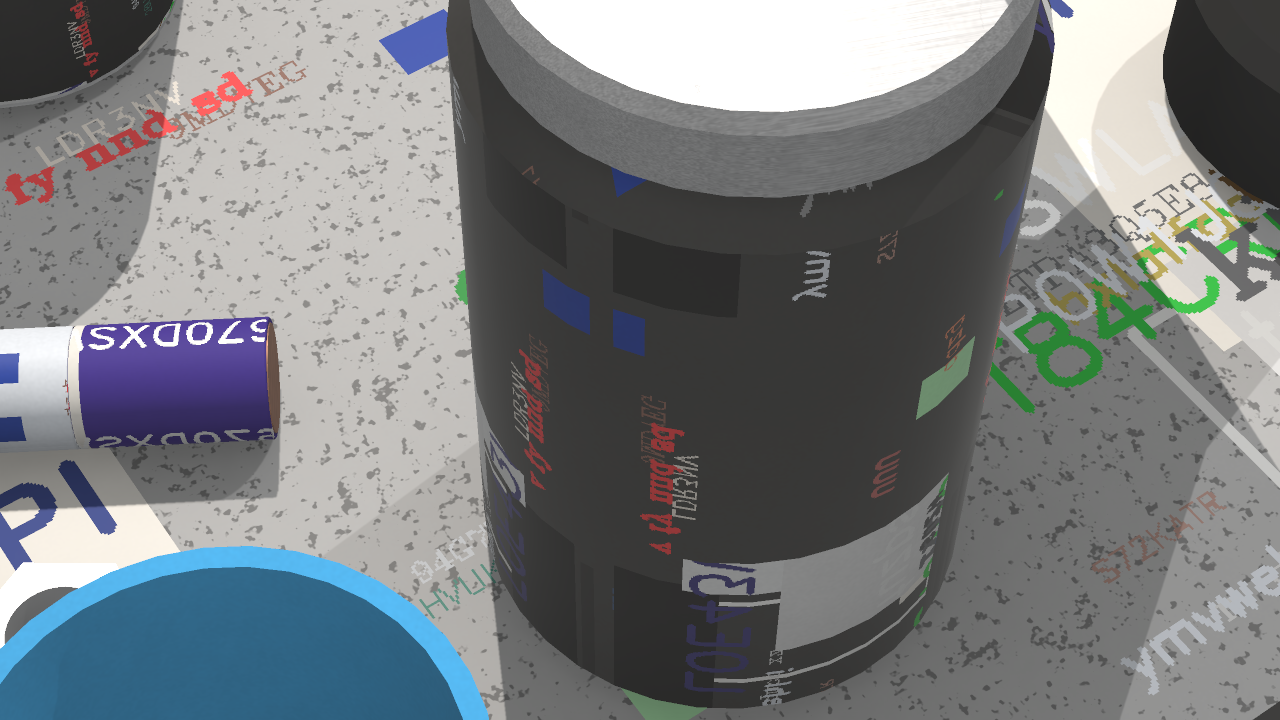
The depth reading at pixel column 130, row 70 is 481 mm.
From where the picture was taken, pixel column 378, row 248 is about 456 mm away.
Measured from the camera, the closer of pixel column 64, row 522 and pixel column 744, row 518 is pixel column 744, row 518.
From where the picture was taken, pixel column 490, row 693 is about 402 mm away.
